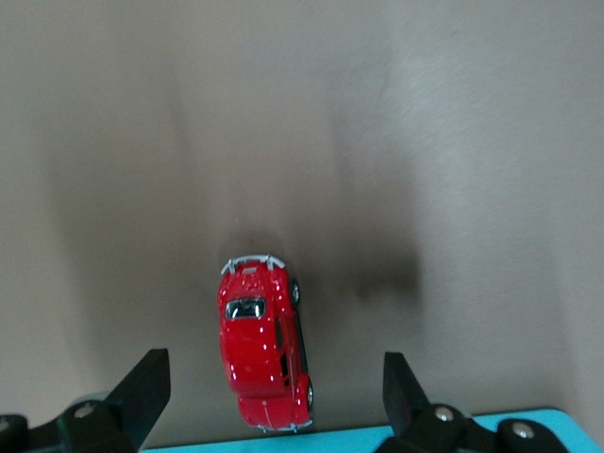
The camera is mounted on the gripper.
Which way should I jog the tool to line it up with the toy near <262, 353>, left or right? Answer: left
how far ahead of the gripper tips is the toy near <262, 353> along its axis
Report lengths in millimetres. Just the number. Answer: 34
